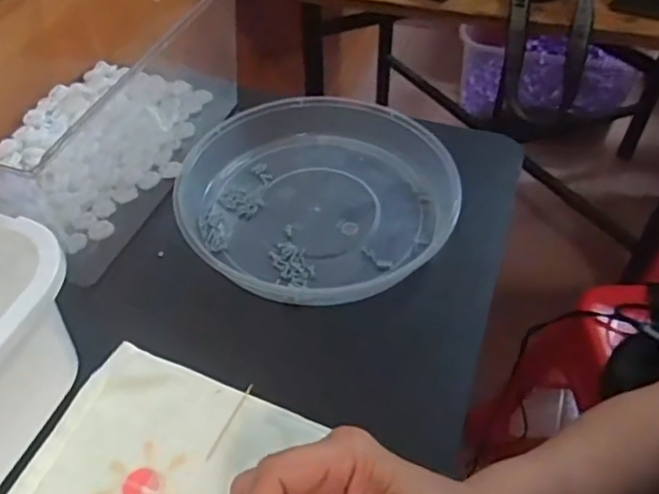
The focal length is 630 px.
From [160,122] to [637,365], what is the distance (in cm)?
60.2

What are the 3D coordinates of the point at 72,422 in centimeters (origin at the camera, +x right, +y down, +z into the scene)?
(-17.6, 12.0, 42.1)

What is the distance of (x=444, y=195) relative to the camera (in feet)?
1.791

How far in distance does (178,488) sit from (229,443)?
1.62 inches

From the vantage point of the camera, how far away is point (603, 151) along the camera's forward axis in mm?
1804

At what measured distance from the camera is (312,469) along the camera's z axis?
303mm

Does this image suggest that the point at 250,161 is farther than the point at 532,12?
No

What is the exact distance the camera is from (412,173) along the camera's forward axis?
583mm

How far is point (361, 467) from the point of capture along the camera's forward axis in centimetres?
30.8

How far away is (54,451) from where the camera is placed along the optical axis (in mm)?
410

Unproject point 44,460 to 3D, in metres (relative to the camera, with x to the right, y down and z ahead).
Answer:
(-0.188, 0.141, 0.408)

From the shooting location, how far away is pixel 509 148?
58.8 cm

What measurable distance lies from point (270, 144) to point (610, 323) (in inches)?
19.56

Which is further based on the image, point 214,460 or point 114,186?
point 114,186

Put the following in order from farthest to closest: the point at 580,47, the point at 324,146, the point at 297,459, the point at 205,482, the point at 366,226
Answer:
1. the point at 580,47
2. the point at 324,146
3. the point at 366,226
4. the point at 205,482
5. the point at 297,459

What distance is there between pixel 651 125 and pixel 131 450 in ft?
5.568

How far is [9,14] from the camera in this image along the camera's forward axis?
587 millimetres

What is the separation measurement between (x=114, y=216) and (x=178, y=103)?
0.557 ft

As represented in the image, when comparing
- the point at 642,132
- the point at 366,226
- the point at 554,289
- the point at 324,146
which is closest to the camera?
the point at 366,226

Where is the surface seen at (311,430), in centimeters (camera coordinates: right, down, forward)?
(-1.3, 12.0, 42.0)

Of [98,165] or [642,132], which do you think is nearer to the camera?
[98,165]

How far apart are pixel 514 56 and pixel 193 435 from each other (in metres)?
0.686

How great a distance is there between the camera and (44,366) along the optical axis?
41.9 centimetres
